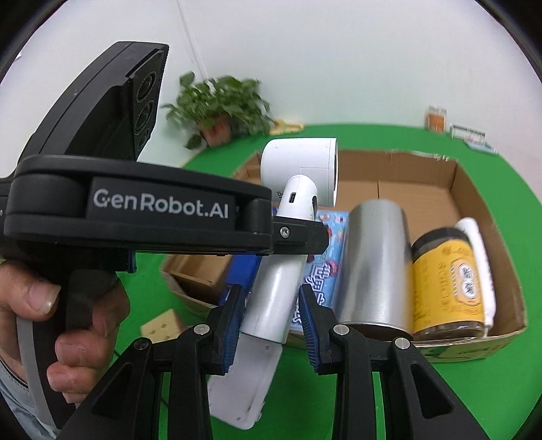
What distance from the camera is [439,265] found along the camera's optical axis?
14.9 cm

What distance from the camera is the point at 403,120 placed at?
1.798 feet

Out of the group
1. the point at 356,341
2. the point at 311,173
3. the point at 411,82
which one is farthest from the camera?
the point at 411,82

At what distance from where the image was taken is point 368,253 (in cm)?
18.1

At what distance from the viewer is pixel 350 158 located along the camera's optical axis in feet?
1.134

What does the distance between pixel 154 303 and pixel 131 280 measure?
10.4 cm

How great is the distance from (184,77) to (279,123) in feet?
1.573

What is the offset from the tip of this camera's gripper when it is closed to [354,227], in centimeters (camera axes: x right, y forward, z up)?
(9.1, 9.0, 4.4)

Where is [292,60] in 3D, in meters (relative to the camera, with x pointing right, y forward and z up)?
(0.080, 0.562, 0.638)

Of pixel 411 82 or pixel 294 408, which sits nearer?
pixel 294 408

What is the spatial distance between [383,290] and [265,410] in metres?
0.166

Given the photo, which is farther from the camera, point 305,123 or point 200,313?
point 305,123

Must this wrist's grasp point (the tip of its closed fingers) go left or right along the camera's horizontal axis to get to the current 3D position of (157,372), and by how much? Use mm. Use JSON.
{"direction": "left", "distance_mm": 47}

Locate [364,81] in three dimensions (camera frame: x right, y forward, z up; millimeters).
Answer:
(323, 521, 527)

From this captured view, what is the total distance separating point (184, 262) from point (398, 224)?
0.270m

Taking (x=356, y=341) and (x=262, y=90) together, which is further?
(x=262, y=90)

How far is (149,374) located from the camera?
0.179 ft

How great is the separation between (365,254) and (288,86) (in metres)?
0.749

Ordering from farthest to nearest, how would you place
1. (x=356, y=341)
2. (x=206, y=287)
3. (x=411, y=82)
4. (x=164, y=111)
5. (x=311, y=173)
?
(x=164, y=111) → (x=411, y=82) → (x=206, y=287) → (x=311, y=173) → (x=356, y=341)

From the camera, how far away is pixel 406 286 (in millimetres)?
153

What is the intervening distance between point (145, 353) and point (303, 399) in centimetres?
17.5

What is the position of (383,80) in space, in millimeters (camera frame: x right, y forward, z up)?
(383, 482, 525)

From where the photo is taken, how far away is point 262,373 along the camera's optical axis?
0.342 feet

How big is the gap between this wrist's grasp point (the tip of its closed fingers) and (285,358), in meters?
0.123

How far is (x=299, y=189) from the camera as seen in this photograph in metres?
0.140

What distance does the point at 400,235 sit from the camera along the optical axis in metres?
0.188

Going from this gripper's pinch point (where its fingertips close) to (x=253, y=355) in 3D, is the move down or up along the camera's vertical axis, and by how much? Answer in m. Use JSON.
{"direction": "down", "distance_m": 0.036}
